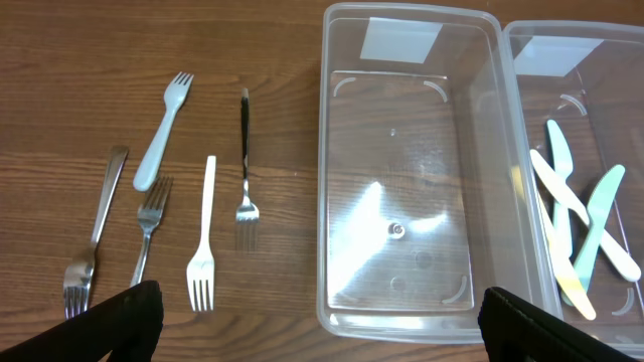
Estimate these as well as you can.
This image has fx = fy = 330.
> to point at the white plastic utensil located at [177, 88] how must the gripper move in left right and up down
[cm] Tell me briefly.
The offset is 17.7 cm left and 0.0 cm up.
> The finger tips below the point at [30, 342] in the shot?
No.
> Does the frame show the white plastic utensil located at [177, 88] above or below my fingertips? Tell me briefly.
The white plastic utensil located at [177, 88] appears above the fingertips in the frame.
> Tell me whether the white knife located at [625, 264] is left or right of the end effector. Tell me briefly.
Right.
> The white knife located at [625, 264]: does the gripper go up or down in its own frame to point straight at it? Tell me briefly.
Go down.
